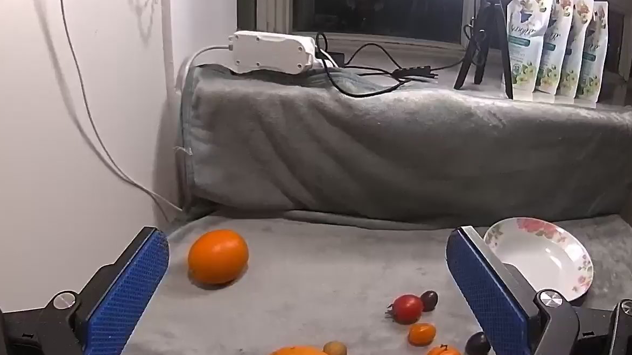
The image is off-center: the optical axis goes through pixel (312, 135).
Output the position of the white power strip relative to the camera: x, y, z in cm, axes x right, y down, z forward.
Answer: [-8.1, -12.4, 47.1]
